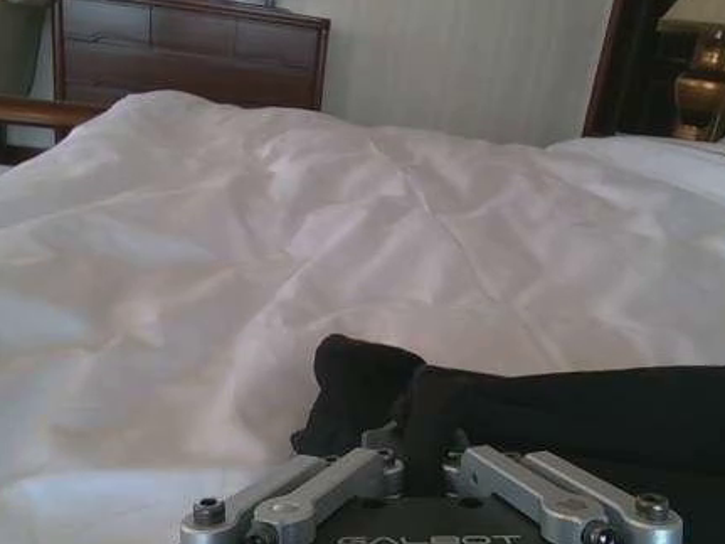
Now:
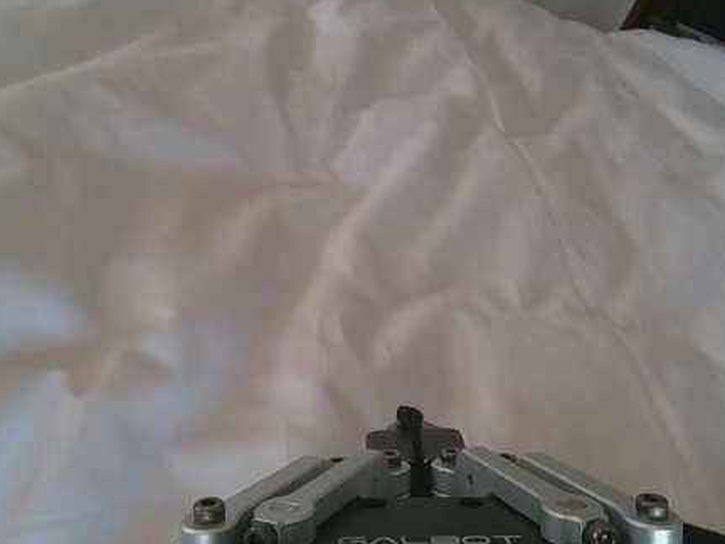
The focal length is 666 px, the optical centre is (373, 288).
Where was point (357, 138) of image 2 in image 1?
[304, 229]
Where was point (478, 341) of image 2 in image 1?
[392, 320]
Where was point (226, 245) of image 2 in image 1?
[198, 291]
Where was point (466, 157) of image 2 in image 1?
[393, 228]
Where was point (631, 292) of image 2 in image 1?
[534, 290]
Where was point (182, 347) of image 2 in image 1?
[164, 334]
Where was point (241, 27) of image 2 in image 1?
[209, 178]
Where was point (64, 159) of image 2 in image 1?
[78, 253]
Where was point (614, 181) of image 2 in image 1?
[529, 231]
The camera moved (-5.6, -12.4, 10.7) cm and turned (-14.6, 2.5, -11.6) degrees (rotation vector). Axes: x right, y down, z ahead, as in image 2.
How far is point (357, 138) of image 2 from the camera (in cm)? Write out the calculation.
In image 1: (304, 229)
Lens distortion: small
Corrected for the turn = (304, 229) rotated by (14.6, -2.5, 11.6) degrees = (302, 33)
Disparity in y = 33 − 138 = -105 px
Pixels from centre = 33 − 288 = -255 px
Depth = (focal length × move down − pixels from centre × move ahead) / disparity = (666 × (-12.4) − (-255) × 10.7) / (-105) = (-8258.4 − (-2728.5)) / (-105) = -5529.9 / (-105) = 52.7 cm
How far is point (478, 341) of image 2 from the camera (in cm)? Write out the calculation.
In image 1: (392, 320)
Lens distortion: small
Corrected for the turn = (392, 320) rotated by (14.6, -2.5, 11.6) degrees = (374, 150)
Disparity in y = 150 − 341 = -191 px
Pixels from centre = 150 − 288 = -138 px
Depth = (focal length × move down − pixels from centre × move ahead) / disparity = (666 × (-12.4) − (-138) × 10.7) / (-191) = (-8258.4 − (-1476.6)) / (-191) = -6781.8 / (-191) = 35.5 cm
